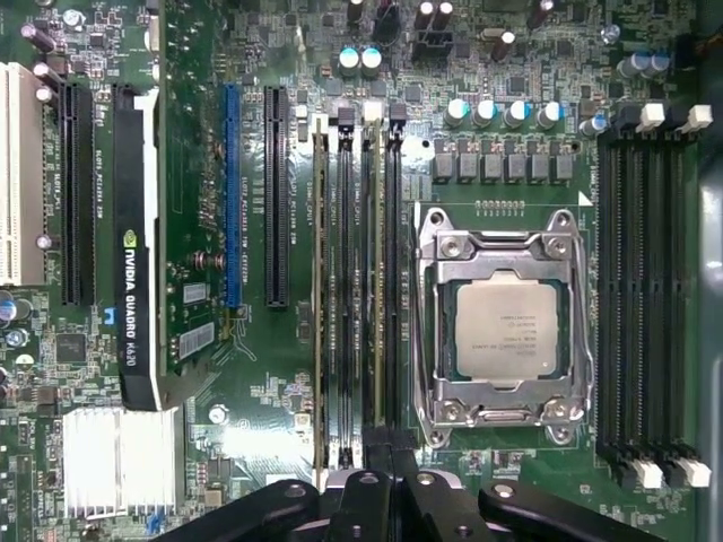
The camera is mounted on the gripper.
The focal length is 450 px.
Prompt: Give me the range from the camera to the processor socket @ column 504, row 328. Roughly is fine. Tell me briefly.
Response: 19 centimetres, roughly.

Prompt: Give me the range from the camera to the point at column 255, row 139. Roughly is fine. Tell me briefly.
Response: 19 centimetres, roughly.

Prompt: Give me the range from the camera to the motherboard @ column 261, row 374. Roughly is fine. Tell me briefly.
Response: 19 centimetres, roughly.

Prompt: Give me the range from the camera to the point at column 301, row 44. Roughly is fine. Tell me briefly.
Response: 19 centimetres, roughly.

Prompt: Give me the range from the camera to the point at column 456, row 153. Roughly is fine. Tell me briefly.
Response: 19 centimetres, roughly.

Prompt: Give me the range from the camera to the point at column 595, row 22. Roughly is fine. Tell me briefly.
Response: 20 centimetres, roughly.

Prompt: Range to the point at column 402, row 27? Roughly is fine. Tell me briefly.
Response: Estimated at 19 centimetres.

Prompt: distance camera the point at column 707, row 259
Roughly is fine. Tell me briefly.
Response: I'd estimate 20 centimetres.

